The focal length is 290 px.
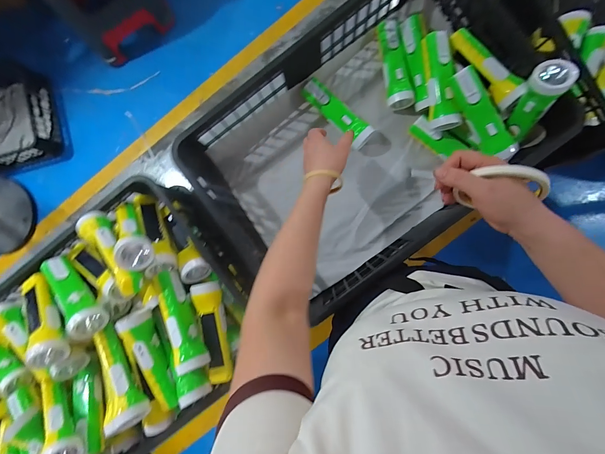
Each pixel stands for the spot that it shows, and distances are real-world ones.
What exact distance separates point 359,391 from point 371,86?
1.978ft

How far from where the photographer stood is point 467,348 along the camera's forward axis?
195 millimetres

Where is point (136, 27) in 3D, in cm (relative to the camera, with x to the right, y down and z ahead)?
(-75.8, -91.1, 133.0)

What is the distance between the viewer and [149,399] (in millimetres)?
494

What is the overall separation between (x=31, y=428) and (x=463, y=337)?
2.308 ft

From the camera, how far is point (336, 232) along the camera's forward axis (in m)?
0.62

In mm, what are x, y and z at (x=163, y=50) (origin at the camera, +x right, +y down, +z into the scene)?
(-684, -871, 1437)

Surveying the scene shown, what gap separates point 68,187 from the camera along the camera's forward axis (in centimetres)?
148.2

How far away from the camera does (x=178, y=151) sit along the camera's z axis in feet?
1.67

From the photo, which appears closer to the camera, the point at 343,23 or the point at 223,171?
the point at 343,23

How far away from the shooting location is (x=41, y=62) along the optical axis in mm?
1493

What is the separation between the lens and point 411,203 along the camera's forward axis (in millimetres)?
610

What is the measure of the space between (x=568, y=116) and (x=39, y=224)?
196.6 cm

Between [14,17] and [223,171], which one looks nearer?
[223,171]

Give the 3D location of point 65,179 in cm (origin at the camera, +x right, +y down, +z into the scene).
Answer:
(-119.9, -24.1, 147.1)

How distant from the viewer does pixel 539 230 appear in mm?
289

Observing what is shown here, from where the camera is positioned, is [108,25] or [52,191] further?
[52,191]

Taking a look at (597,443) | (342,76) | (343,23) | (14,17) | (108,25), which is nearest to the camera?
(597,443)

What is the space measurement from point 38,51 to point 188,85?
0.77 m

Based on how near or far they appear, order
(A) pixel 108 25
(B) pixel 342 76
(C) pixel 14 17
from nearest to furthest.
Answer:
1. (B) pixel 342 76
2. (A) pixel 108 25
3. (C) pixel 14 17

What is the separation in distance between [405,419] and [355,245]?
0.45 meters

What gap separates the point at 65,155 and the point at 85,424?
1442mm

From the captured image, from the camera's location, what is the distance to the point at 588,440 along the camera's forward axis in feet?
0.46
